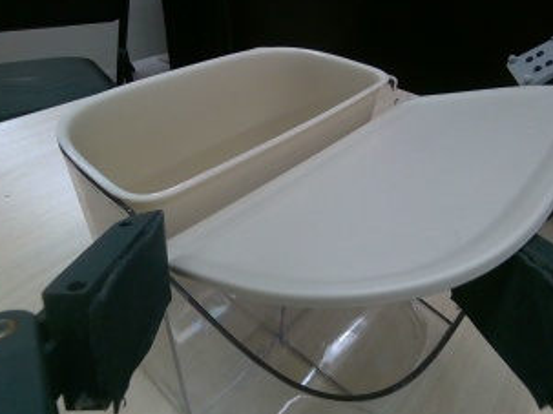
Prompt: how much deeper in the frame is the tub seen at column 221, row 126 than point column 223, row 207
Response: Around 0.082 m

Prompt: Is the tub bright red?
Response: No, the tub is cream-colored.

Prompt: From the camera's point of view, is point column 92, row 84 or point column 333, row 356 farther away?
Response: Point column 92, row 84

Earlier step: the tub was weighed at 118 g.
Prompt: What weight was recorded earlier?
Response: 118 g

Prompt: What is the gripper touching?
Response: Apparently the flat cream panel

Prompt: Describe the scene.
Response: A cream-colored tub with rounded corners sits on a light wood-look table, next to a flat cream panel with a curved edge. Below the panel are clear, see-through surfaces and a thin dark curved line. Dark green gripper fingers reach in from both sides, and the background is mostly dark.

